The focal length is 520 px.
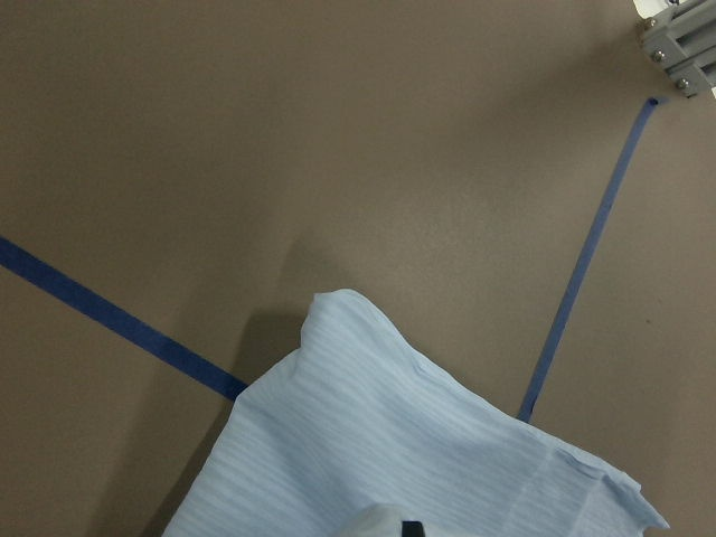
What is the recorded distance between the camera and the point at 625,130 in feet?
1.28

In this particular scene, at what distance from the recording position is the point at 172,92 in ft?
0.84

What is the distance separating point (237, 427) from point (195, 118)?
0.498ft

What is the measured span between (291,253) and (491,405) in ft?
0.47

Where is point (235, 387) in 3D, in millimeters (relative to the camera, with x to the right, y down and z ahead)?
(-59, 56, 250)

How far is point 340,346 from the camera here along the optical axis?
26.0 centimetres

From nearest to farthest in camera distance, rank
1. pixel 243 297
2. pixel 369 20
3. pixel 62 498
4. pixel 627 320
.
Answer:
pixel 62 498, pixel 243 297, pixel 369 20, pixel 627 320

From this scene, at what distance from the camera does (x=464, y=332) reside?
0.31 metres

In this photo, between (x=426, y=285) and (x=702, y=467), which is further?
(x=702, y=467)

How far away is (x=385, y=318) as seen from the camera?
275 millimetres

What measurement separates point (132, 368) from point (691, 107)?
459mm

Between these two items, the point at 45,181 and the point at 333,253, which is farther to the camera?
the point at 333,253

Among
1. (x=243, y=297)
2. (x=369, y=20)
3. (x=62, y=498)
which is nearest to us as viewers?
(x=62, y=498)

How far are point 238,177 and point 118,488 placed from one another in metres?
0.15

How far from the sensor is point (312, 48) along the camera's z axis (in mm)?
291

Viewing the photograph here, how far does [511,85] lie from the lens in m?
0.35

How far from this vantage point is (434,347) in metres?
0.30

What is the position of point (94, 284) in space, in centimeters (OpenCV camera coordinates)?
(-11.7, 0.6, 23.1)

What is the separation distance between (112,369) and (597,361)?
0.29 metres

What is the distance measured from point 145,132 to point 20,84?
0.178 feet

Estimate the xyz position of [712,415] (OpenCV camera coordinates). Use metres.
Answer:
(0.267, 0.109, 0.391)

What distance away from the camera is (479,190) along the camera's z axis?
32.5 cm

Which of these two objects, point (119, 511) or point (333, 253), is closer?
point (119, 511)
